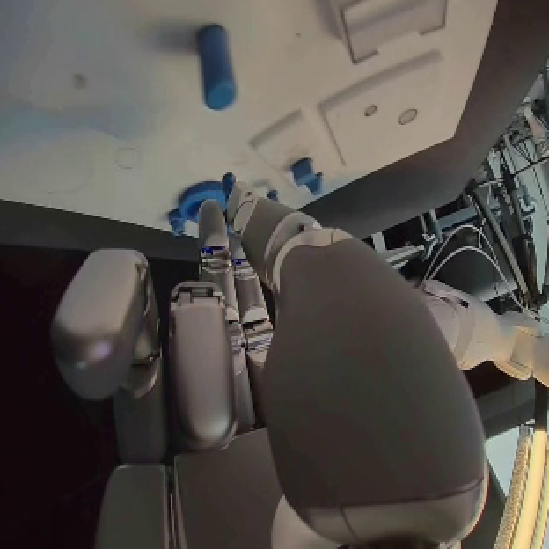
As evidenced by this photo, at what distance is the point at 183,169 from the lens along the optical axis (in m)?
0.207

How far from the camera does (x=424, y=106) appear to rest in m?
0.191

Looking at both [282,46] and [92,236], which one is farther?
[92,236]

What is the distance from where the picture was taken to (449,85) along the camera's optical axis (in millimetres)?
166

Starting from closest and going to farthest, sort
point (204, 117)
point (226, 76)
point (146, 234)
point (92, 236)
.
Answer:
point (226, 76) < point (204, 117) < point (92, 236) < point (146, 234)

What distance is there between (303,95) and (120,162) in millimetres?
154

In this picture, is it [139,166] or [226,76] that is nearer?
[226,76]

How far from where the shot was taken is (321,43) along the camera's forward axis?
0.418 feet

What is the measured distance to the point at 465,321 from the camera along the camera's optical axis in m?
0.288

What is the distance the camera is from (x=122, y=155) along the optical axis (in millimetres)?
161

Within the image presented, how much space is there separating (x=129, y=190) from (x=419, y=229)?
168.8cm

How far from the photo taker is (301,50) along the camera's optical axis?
130mm

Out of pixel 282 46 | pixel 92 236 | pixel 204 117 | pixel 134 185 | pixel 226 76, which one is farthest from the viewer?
pixel 92 236

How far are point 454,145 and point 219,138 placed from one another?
13.52 inches

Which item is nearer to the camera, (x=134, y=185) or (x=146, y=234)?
(x=134, y=185)

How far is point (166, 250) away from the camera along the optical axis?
0.365m

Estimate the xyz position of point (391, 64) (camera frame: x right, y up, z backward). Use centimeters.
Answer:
(8.9, 13.5, -14.6)

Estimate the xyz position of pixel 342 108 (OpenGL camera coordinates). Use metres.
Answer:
(0.056, 0.115, -0.181)

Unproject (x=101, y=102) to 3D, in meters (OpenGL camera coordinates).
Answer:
(-0.111, 0.087, -0.115)

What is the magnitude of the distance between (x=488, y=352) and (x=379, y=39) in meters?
0.442

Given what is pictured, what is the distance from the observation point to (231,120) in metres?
0.173

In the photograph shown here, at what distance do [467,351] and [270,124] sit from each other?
0.378m

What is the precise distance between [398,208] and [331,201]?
234 mm
